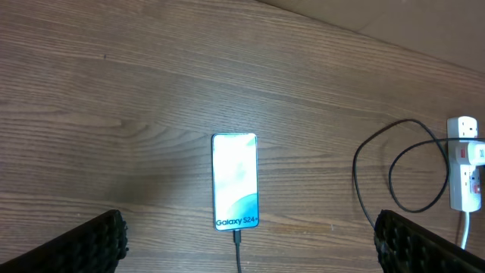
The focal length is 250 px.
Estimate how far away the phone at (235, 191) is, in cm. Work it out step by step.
True size ≈ 15.7 cm
Endpoints: (234, 134), (236, 229)
Apparent size = √((236 − 234)² + (229 − 134)²) = 95 px
Depth = focal length × true size ÷ apparent size = 250 × 15.7 ÷ 95 = 41.3 cm
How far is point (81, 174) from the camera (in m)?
0.355
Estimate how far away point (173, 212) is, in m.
0.387
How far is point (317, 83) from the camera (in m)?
0.470
